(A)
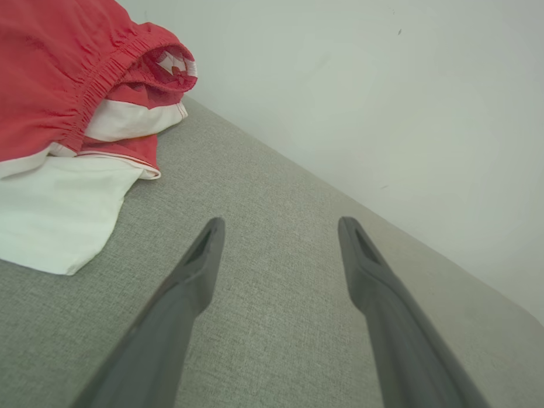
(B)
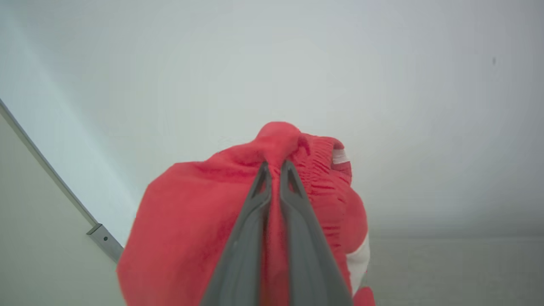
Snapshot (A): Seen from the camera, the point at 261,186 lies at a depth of 33.9 cm.
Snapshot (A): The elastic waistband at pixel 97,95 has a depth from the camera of 21.3 cm.
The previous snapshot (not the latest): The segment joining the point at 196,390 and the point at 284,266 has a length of 12.5 cm.
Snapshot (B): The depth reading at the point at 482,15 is 27.7 cm.
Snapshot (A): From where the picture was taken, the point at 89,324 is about 15.9 cm away.
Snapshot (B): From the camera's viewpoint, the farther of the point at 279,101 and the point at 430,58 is the point at 279,101.
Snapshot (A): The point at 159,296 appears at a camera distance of 7.2 cm.
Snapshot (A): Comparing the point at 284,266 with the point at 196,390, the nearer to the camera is the point at 196,390.
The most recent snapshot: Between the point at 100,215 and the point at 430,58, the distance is 94.6 cm.
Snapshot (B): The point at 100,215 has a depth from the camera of 64.8 cm.
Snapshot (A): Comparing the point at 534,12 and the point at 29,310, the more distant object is the point at 534,12.
